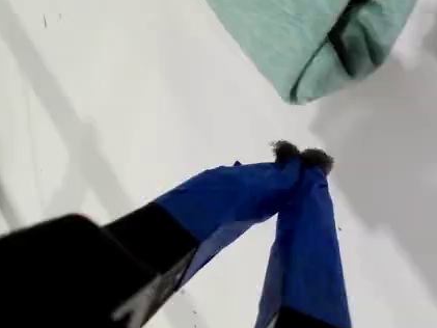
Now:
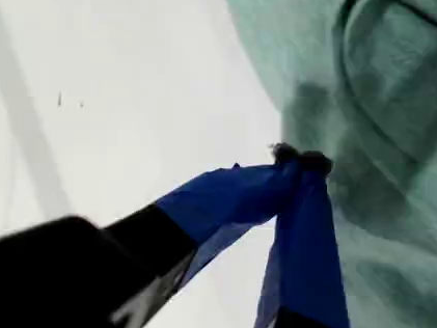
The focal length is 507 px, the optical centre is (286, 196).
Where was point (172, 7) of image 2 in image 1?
out of view
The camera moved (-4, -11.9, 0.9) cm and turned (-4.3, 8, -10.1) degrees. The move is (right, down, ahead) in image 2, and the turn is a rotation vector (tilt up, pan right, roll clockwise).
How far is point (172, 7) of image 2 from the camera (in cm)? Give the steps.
In image 1: out of view, so can't triangulate
Depth: about 21.2 cm
